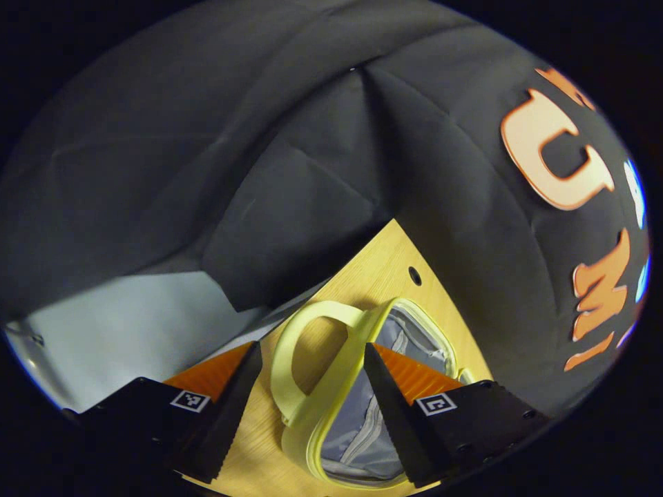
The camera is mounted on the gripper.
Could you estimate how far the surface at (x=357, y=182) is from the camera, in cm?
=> 62.1
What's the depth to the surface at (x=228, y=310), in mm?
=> 803
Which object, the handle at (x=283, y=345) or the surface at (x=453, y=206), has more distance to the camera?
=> surface at (x=453, y=206)
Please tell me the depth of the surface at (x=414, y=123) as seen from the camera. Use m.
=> 0.446
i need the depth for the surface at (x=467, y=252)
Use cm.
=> 56.5
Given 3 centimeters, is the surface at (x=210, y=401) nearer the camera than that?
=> no
